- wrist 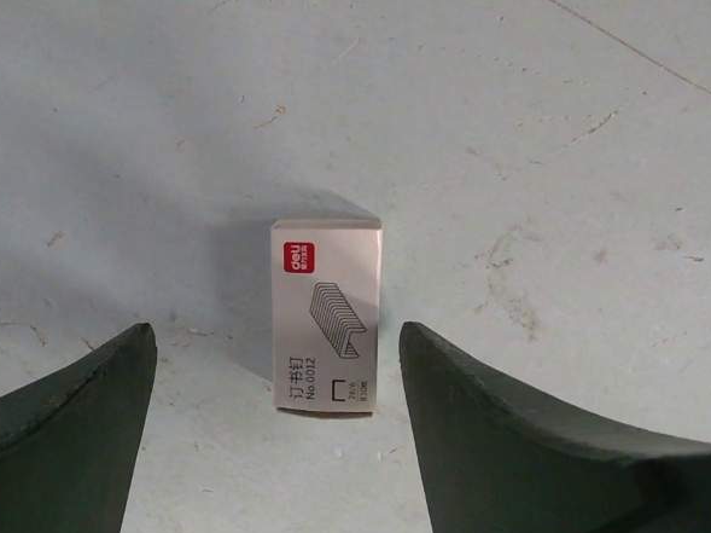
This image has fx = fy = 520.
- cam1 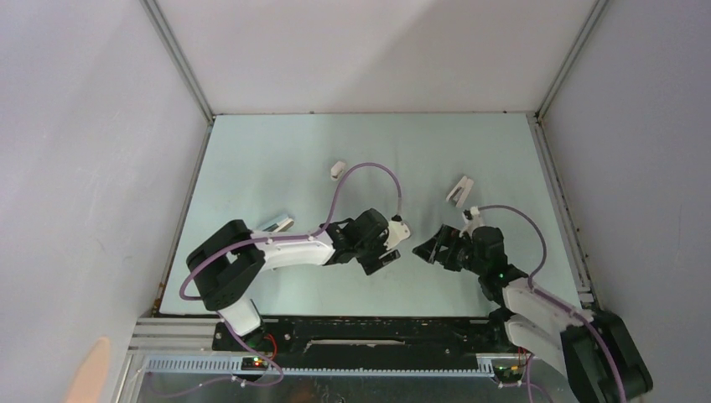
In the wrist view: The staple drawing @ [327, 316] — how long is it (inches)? 0.8
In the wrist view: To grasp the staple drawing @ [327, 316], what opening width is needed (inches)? 0.4
